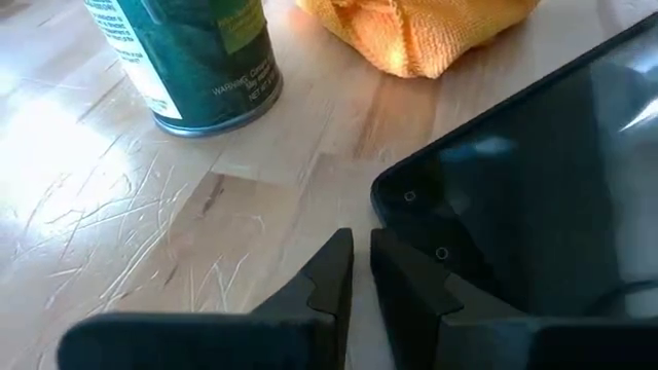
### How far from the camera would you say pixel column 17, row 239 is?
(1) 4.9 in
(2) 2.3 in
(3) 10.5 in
1

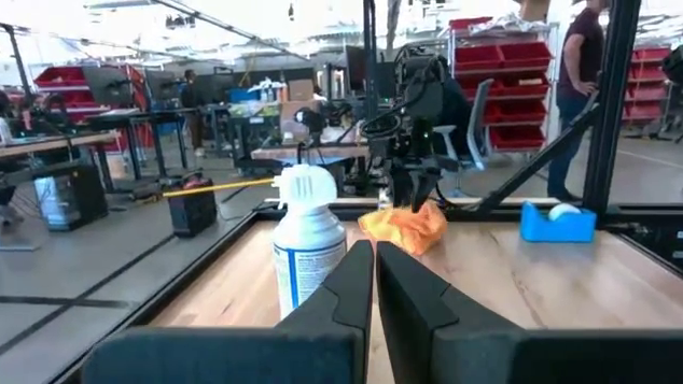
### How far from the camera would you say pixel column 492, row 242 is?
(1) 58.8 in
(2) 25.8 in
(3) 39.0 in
2

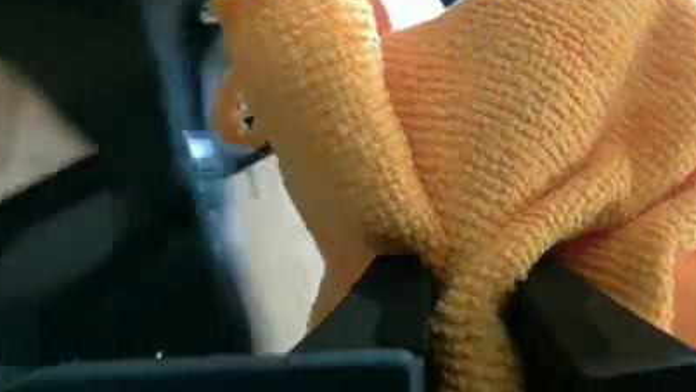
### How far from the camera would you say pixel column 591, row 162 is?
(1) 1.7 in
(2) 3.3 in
2

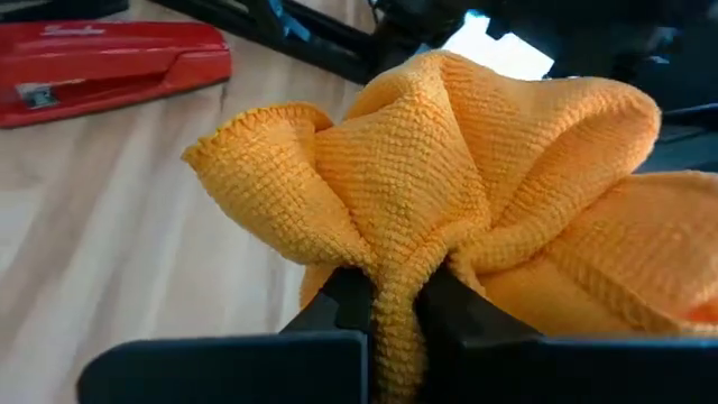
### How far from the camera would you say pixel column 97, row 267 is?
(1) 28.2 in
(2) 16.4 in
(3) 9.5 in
3

